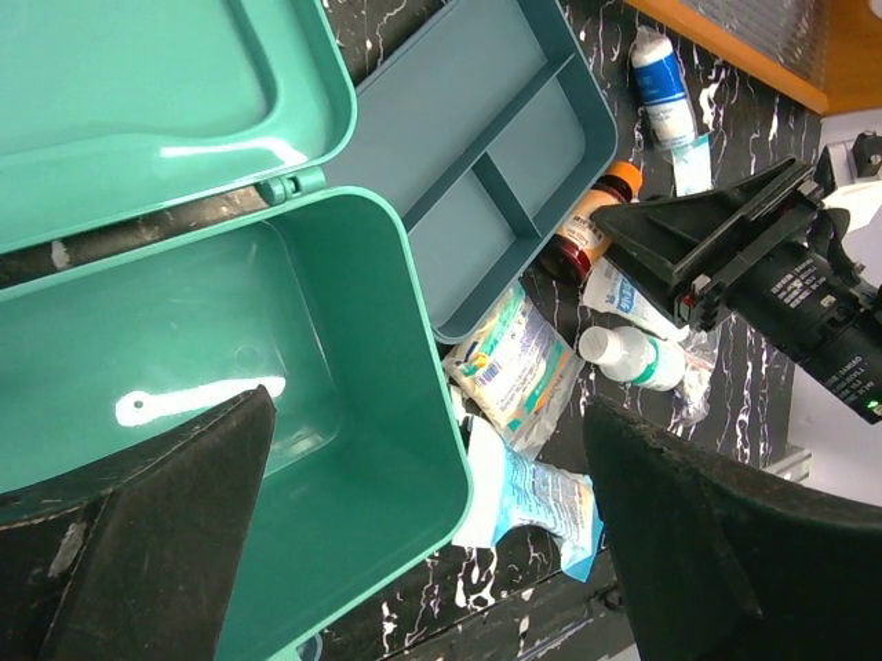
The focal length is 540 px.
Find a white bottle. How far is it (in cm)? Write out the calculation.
Location: (629, 357)
Edges: (625, 381), (637, 330)
Span in pixels = sqrt((637 - 625)^2 + (381 - 330)^2) = 52 px
Real span ≈ 4.2 cm
Distance from the camera = focal length * real span / span in pixels = 540 * 4.2 / 52 = 43.6 cm
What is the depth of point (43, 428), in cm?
25.1
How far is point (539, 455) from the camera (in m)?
0.44
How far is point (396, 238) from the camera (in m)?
0.21
